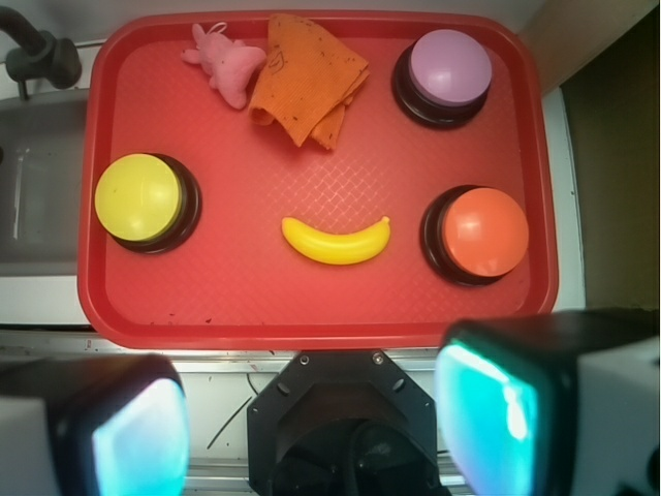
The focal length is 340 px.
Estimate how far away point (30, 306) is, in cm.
29.2
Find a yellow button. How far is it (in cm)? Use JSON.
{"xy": [140, 199], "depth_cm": 26.2}
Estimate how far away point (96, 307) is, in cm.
27.8
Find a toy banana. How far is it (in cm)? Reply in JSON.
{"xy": [339, 241], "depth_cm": 27.4}
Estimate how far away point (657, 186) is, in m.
0.224
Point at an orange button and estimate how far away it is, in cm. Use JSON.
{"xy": [484, 233], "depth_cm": 25.8}
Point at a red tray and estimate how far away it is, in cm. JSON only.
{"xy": [310, 324], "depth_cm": 28.9}
